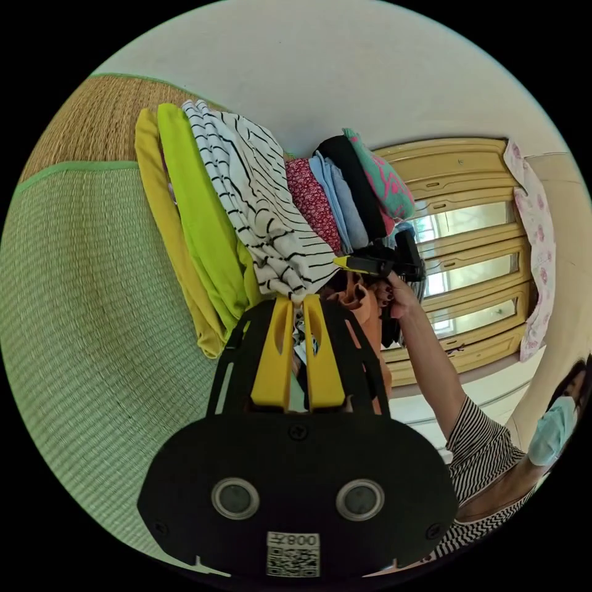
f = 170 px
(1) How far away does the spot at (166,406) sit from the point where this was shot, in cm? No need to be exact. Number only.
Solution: 7
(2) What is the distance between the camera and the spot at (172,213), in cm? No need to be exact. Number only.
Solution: 9
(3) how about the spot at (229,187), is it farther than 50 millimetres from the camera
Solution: Yes
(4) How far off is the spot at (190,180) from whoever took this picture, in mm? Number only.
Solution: 83
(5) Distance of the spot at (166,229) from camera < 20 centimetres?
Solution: Yes
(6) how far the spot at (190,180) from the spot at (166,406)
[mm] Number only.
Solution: 139
